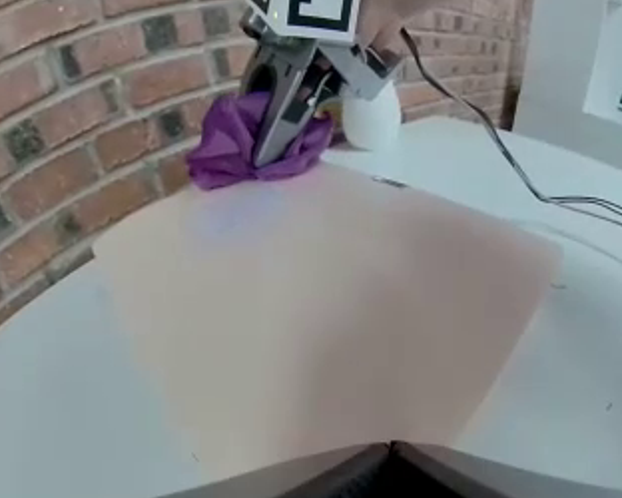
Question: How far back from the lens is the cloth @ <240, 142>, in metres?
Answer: approximately 0.276 metres

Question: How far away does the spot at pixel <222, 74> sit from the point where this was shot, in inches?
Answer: approximately 17.2 inches

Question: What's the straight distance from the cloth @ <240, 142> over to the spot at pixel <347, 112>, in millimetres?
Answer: approximately 319 millimetres

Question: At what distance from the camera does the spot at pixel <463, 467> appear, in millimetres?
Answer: approximately 65 millimetres

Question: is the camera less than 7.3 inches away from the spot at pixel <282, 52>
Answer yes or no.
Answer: no

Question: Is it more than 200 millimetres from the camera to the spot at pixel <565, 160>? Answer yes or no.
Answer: yes

